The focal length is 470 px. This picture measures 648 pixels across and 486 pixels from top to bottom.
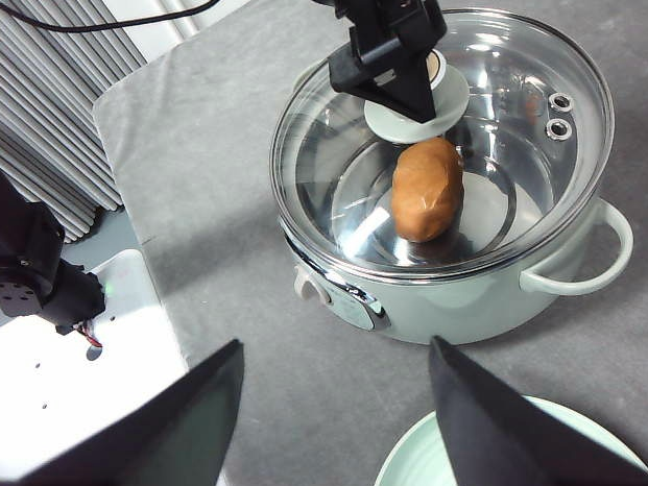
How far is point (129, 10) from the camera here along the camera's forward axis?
1.339 meters

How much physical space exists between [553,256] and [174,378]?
13.95 inches

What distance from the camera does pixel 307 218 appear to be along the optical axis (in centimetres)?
35.8

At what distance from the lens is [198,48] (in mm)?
726

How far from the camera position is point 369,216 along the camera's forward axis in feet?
1.446

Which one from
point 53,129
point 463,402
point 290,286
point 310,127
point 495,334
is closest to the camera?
point 463,402

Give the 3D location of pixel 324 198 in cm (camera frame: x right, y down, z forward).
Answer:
(0.0, -4.1, 43.3)

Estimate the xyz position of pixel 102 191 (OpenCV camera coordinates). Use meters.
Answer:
(-0.777, -0.182, 1.686)

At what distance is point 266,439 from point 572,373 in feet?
0.829

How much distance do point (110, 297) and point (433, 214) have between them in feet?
1.231

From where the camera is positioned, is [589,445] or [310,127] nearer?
[589,445]

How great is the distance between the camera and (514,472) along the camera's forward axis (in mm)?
76

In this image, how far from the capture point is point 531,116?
1.205 feet

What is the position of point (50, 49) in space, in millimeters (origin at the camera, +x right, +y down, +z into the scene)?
(-748, -530, 1310)

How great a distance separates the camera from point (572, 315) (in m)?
0.382

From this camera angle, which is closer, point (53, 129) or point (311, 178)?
point (311, 178)

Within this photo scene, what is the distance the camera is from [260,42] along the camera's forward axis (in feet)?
2.266

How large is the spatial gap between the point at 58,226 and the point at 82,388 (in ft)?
0.541

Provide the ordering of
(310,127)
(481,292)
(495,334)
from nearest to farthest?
(481,292) → (495,334) → (310,127)

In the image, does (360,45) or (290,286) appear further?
(290,286)

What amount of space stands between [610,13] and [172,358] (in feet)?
1.993

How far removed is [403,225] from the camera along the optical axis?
1.234ft

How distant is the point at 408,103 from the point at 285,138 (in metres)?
0.127
